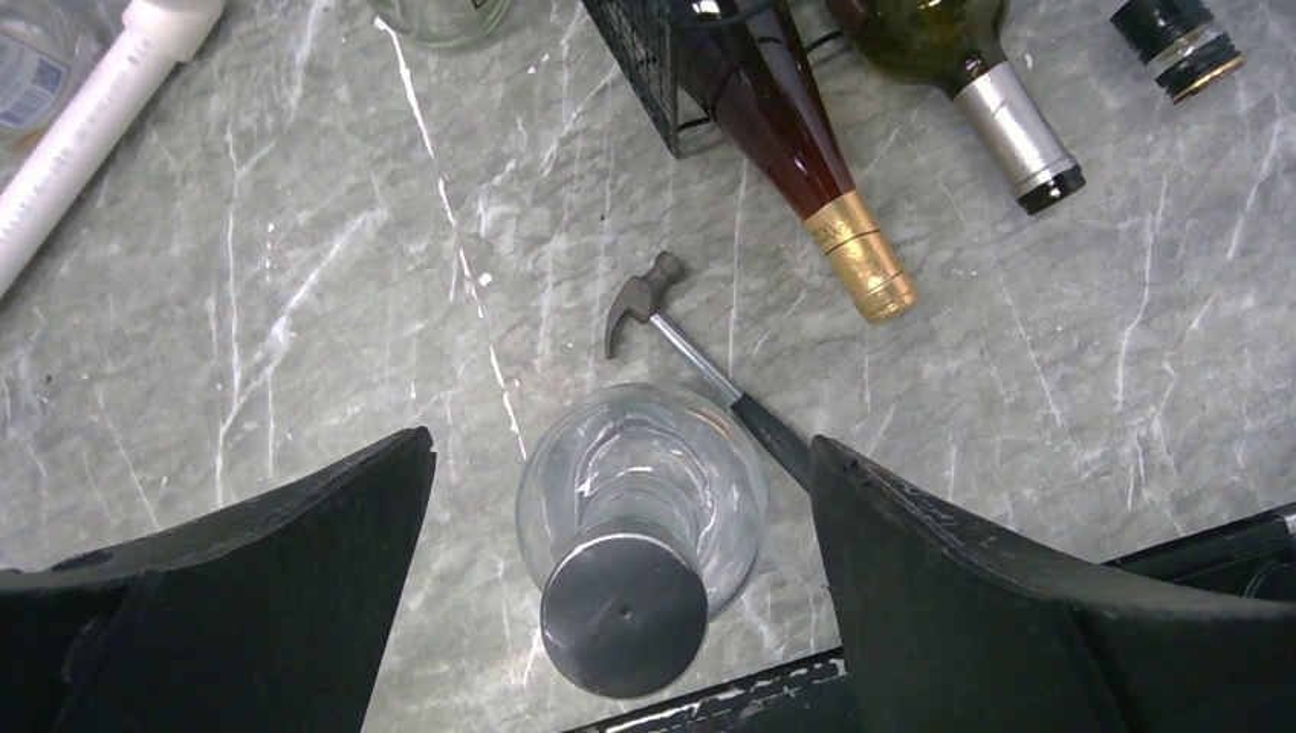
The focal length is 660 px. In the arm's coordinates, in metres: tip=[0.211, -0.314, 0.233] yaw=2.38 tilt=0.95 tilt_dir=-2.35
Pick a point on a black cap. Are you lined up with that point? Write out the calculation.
Black cap: pixel (622, 603)
Going straight down, the gripper lands at: (625, 427)
Gap right in the image ~ 0.001 m
Gap up in the image ~ -0.029 m
Image right, in the arm's axes = (cos(yaw), sin(yaw)) = (cos(2.38), sin(2.38)) = (-0.724, 0.690)
Image up, in the arm's axes = (-sin(yaw), cos(yaw)) = (-0.690, -0.724)
Move = gap right * image right + gap up * image up = 0.001 * (-0.724, 0.690) + (-0.029) * (-0.690, -0.724) = (0.019, 0.022) m
Goal = tip + move = (0.211, -0.314) + (0.019, 0.022) = (0.230, -0.292) m
Length of the move = sqrt(0.019**2 + 0.022**2) = 0.029 m
Lined up (within 0.02 m)? 0.029 >= 0.02, so no
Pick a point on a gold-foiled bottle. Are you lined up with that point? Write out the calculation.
Gold-foiled bottle: pixel (740, 54)
Going straight down, the gripper lands at: (625, 427)
Gap right in the image ~ 0.052 m
Gap up in the image ~ 0.176 m
Image right, in the arm's axes = (cos(yaw), sin(yaw)) = (cos(2.38), sin(2.38)) = (-0.724, 0.690)
Image up, in the arm's axes = (-sin(yaw), cos(yaw)) = (-0.690, -0.724)
Move = gap right * image right + gap up * image up = 0.052 * (-0.724, 0.690) + 0.176 * (-0.690, -0.724) = (-0.159, -0.092) m
Goal = tip + move = (0.211, -0.314) + (-0.159, -0.092) = (0.052, -0.406) m
Length of the move = sqrt((-0.159)**2 + (-0.092)**2) = 0.184 m
Lined up (within 0.02 m)? 0.184 >= 0.02, so no
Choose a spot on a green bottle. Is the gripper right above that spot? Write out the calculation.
Green bottle: pixel (929, 38)
Going straight down, the gripper lands at: (625, 427)
Gap right in the image ~ 0.139 m
Gap up in the image ~ 0.184 m
Image right, in the arm's axes = (cos(yaw), sin(yaw)) = (cos(2.38), sin(2.38)) = (-0.724, 0.690)
Image up, in the arm's axes = (-sin(yaw), cos(yaw)) = (-0.690, -0.724)
Move = gap right * image right + gap up * image up = 0.139 * (-0.724, 0.690) + 0.184 * (-0.690, -0.724) = (-0.228, -0.037) m
Goal = tip + move = (0.211, -0.314) + (-0.228, -0.037) = (-0.017, -0.351) m
Length of the move = sqrt((-0.228)**2 + (-0.037)**2) = 0.231 m
Lined up (within 0.02 m)? 0.231 >= 0.02, so no
